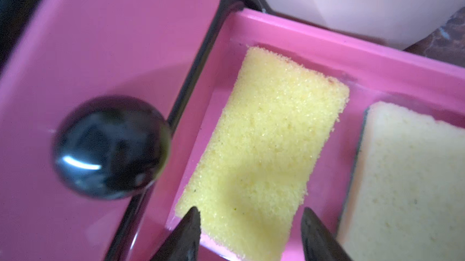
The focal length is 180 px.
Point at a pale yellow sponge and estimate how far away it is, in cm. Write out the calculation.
Position in the image: (246, 189)
Opposite edges: (211, 137), (308, 178)
Span in pixels = √((308 − 211)² + (178 − 137)²) = 105 px
True span ≈ 6.6 cm
Depth = focal length × true span / span in pixels = 180 × 6.6 / 105 = 11.3 cm
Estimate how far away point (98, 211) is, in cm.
7.3
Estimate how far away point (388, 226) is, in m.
0.100
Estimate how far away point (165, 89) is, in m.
0.078
